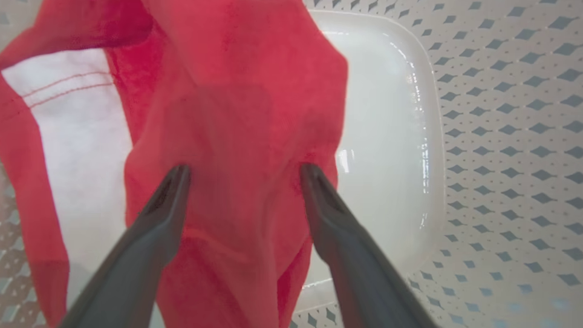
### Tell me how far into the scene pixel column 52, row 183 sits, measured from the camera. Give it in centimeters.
11.5

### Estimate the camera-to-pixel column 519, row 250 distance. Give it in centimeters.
18.0

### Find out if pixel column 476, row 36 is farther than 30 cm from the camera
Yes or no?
no

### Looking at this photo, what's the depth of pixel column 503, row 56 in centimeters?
17.3

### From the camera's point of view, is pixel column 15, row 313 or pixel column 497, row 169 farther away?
pixel column 497, row 169

